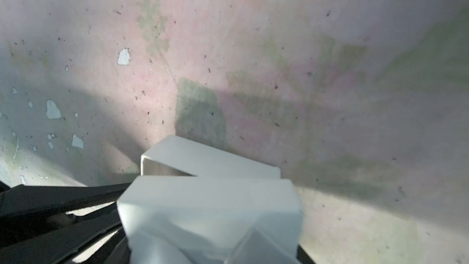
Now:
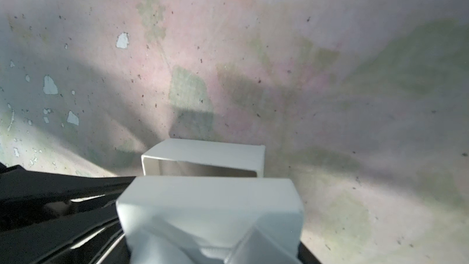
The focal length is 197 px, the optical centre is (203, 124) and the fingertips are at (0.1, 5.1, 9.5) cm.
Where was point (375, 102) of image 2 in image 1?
[417, 100]
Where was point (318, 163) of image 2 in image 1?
[351, 173]
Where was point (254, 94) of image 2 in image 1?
[271, 102]
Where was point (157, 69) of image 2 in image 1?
[162, 83]
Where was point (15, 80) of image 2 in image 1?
[18, 107]
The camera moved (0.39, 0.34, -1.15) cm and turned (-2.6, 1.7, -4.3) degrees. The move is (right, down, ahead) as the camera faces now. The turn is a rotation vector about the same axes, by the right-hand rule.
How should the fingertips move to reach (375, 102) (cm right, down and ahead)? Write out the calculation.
Same point in image 1: (417, 100)
Lens distortion: small
Corrected for the turn = (417, 100) rotated by (2.6, -1.7, 4.3) degrees = (407, 107)
Disparity in x = 407 - 375 = 32 px
Pixels from centre = 407 - 203 = 204 px
Depth = (focal length * move right - pixels from centre * move ahead) / disparity = (197 * 0.39 - 204 * (-1.15)) / 32 = (76.83 - (-234.6)) / 32 = 311.43 / 32 = 9.7 cm
Right of the camera = (x - centre x) * depth / focal length = (375 - 203) * 9.7 / 197 = 8.5 cm
Down from the camera = (y - centre y) * depth / focal length = (102 - 124) * 9.7 / 197 = -1.1 cm
From the fingertips = (right, down, depth) - fingertips = (8.5, -1.1, 9.7) - (0.1, 5.1, 9.5) = (8.4, -6.2, 0.2) cm
Between the fingers? no
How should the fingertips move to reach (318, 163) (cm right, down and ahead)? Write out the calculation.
Same point in image 1: (351, 173)
Lens distortion: small
Corrected for the turn = (351, 173) rotated by (2.6, -1.7, 4.3) degrees = (337, 173)
Disparity in x = 337 - 318 = 19 px
Pixels from centre = 337 - 203 = 134 px
Depth = (focal length * move right - pixels from centre * move ahead) / disparity = (197 * 0.39 - 134 * (-1.15)) / 19 = (76.83 - (-154.1)) / 19 = 230.93 / 19 = 12.2 cm
Right of the camera ~ 7.1 cm
Down from the camera ~ 2.2 cm
From the fingertips = (right, down, depth) - fingertips = (7.1, 2.2, 12.2) - (0.1, 5.1, 9.5) = (7.0, -2.9, 2.7) cm
Between the fingers? no
